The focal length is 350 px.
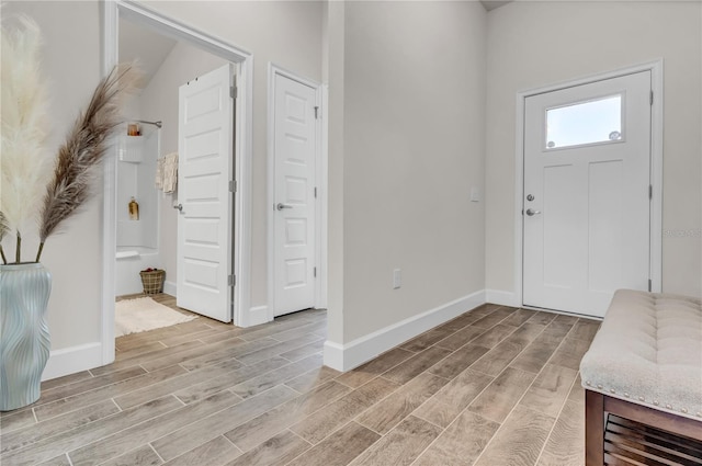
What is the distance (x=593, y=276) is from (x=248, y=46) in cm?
336

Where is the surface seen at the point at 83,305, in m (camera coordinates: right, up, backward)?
(-1.44, -0.39, -1.88)

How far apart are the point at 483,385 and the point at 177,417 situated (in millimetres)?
1392

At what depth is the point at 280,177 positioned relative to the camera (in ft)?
9.71

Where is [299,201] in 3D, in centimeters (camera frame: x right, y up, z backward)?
(-46, 29, -315)

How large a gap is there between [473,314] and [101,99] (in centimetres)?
301

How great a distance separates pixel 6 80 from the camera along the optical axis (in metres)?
1.43

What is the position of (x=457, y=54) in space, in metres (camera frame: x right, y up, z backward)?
(0.92, 1.54, -3.00)

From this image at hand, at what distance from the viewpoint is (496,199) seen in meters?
3.45

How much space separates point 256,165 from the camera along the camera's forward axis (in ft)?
9.07

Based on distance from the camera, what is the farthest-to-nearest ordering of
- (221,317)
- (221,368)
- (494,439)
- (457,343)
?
(221,317) > (457,343) > (221,368) > (494,439)

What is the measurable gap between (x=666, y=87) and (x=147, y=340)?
4175 mm

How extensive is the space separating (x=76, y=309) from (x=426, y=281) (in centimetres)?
214

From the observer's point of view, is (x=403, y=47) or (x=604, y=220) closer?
(x=403, y=47)

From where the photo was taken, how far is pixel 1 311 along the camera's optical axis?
146 centimetres

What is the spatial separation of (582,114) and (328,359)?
2.92 meters

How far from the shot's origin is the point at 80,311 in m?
1.87

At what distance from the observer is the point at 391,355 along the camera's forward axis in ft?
6.86

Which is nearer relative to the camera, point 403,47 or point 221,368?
point 221,368

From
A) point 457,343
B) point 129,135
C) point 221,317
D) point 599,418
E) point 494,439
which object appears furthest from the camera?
point 129,135

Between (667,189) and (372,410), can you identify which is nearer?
(372,410)

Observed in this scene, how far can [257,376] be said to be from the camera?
1804 millimetres

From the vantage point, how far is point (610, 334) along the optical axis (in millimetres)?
1254
